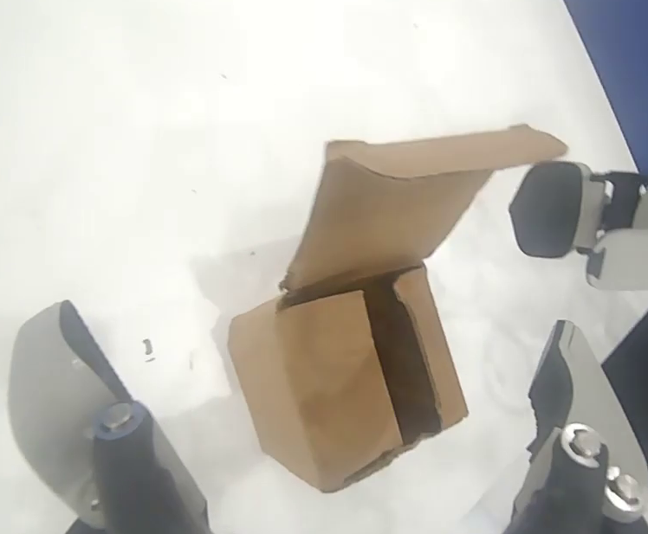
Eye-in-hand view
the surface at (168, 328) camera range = 22.7 cm
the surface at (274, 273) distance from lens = 25.7 cm
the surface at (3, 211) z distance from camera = 21.1 cm
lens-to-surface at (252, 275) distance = 25.1 cm
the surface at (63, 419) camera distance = 7.7 cm
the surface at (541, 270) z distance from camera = 35.0 cm
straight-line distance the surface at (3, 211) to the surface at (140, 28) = 13.1 cm
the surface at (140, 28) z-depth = 25.6 cm
